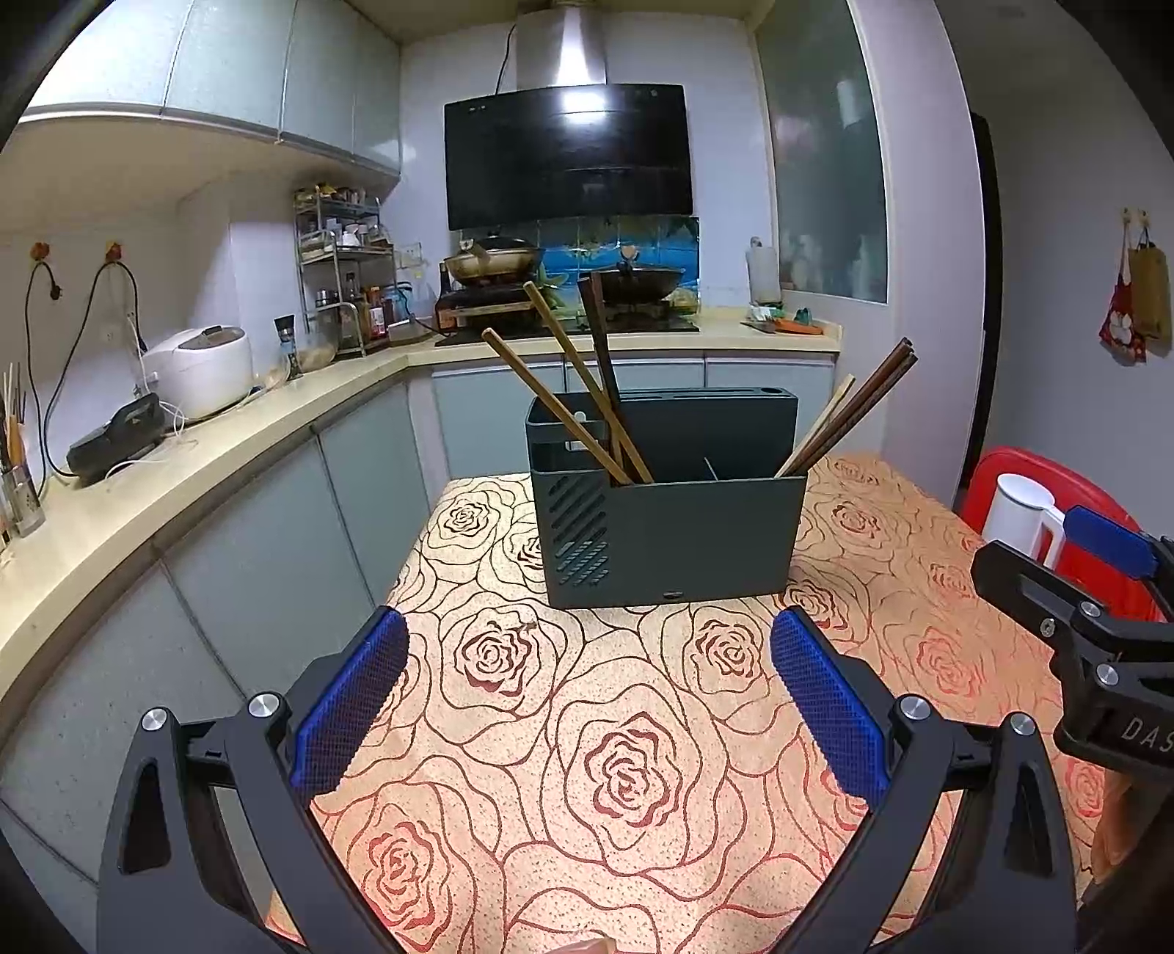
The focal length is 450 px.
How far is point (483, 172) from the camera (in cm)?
125.4
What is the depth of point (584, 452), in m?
0.313
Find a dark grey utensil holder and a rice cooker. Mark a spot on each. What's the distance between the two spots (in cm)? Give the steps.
Dark grey utensil holder: at (711, 531), depth ≈ 33.3 cm
Rice cooker: at (210, 376), depth ≈ 71.5 cm
Gap across the image ≈ 96.1 cm
Depth gap = 71.5 - 33.3 = 38.2 cm
Distance = sqrt(gap across the image^2 + depth gap^2) = sqrt(96.1^2 + 38.2^2) = 103.4 cm
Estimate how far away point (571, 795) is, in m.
0.216
